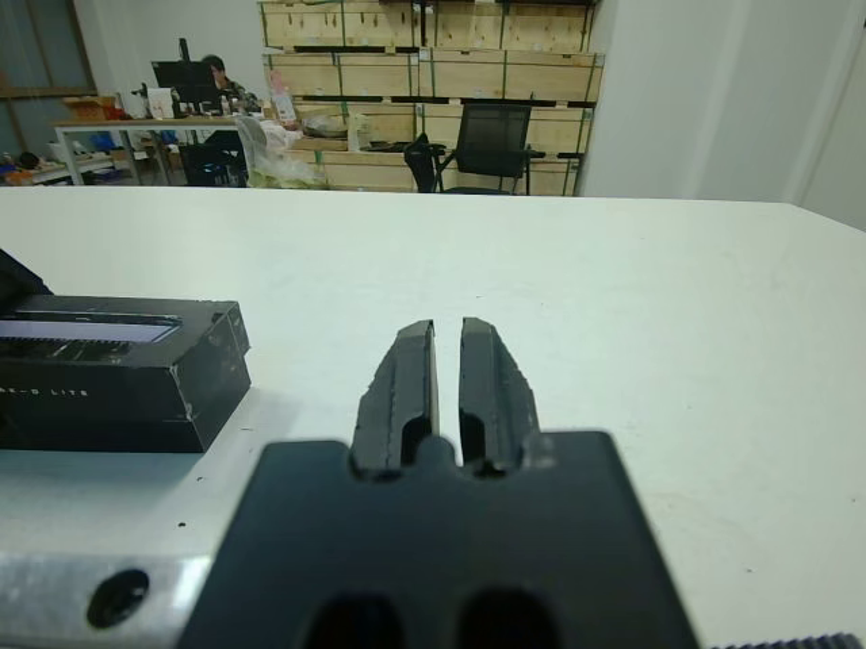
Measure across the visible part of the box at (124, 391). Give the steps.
Physical span: about 7.0 cm
Endpoints: (123, 452), (127, 298)
Span in the image = sqrt((127 - 123)^2 + (452 - 298)^2) = 154 px
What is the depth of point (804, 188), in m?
2.280
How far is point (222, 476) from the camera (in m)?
0.158
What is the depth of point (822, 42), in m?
1.958
